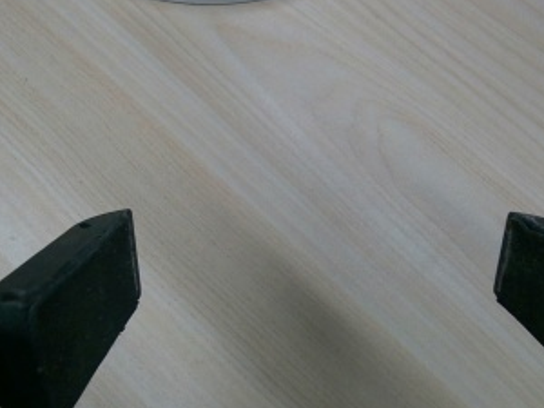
| estimated 3D distance, point x=439, y=138 to point x=499, y=48 | 2.3 inches. |
| point x=499, y=48 depth from viewpoint | 7.3 inches. |
| point x=84, y=247 camera distance | 2.9 inches. |
| depth of point x=524, y=363 | 6.0 inches. |
| range to point x=363, y=102 | 6.9 inches. |
| point x=423, y=218 depth (from camera) | 6.4 inches. |
| distance camera to point x=15, y=116 | 6.6 inches. |
